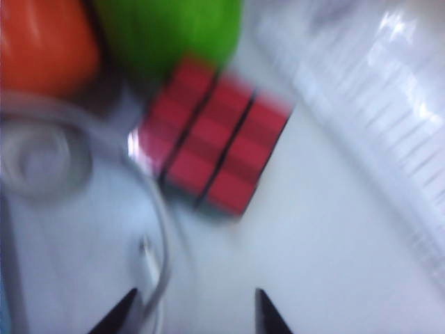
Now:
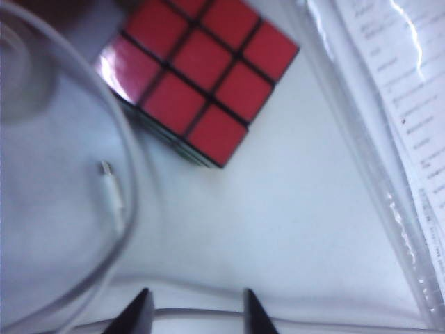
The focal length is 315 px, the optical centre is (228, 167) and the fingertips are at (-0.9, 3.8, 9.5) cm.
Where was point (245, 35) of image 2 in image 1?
[242, 111]
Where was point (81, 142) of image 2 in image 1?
[120, 218]
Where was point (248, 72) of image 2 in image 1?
[249, 139]
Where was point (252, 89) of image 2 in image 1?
[255, 153]
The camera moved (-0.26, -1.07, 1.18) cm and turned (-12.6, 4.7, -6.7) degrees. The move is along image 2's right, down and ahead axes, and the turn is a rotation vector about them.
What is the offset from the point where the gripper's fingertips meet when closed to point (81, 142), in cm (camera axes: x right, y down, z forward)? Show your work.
Same point in image 1: (120, 218)
Lens distortion: too large to triangulate
Depth by eye ≈ 15.5 cm
Right of the camera = (x - centre x) * depth / focal length = (81 - 228) * 15.5 / 315 = -7.2 cm
Down from the camera = (y - centre y) * depth / focal length = (142 - 167) * 15.5 / 315 = -1.2 cm
From the fingertips = (right, down, depth) - fingertips = (-7.2, -1.2, 15.5) - (-0.9, 3.8, 9.5) = (-6.3, -5.0, 6.0) cm
Between the fingers? no
